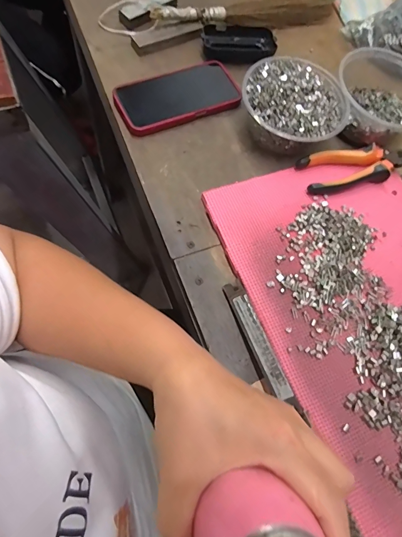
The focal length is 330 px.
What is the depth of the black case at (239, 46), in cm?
50.4
